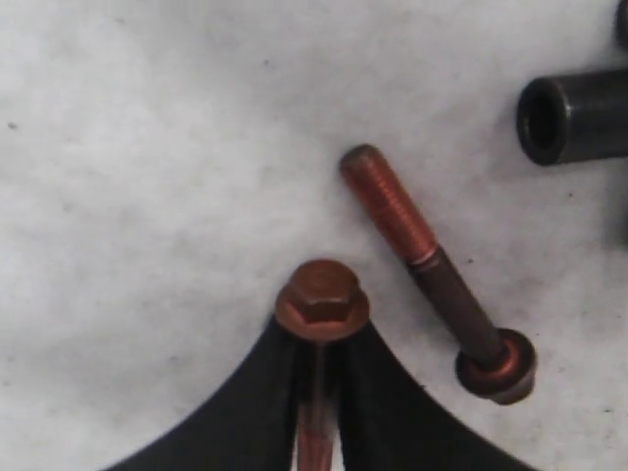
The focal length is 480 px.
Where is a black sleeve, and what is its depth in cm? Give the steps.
Position in the image: (574, 117)
Opposite edges: (569, 75), (578, 161)
Size in pixels = sqrt((578 - 569)^2 + (161 - 75)^2) = 86 px
Real size ≈ 1.7 cm
Depth = focal length * real size / size in pixels = 480 * 1.7 / 86 = 9.5 cm
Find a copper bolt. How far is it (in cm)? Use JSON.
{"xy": [323, 297], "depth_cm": 10.0}
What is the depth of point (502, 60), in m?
0.102
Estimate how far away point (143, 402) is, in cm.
12.6
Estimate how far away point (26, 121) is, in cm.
9.5
